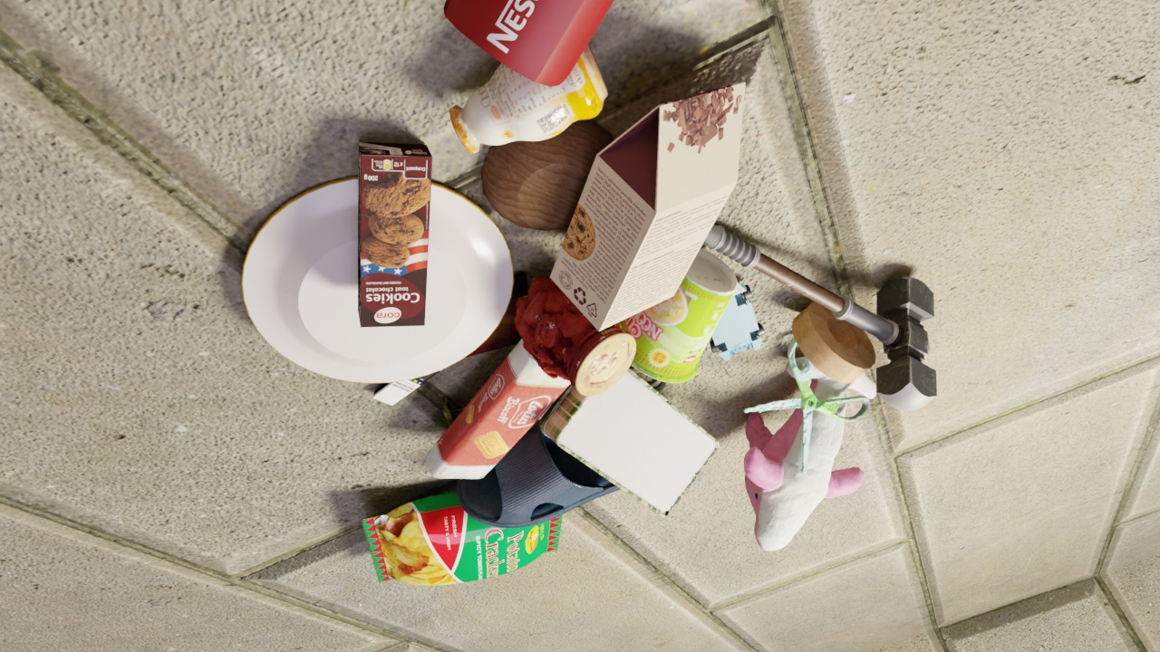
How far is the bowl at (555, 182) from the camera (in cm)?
67.8
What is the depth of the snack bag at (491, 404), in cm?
88.4
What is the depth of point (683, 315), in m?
0.758
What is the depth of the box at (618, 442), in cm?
93.2
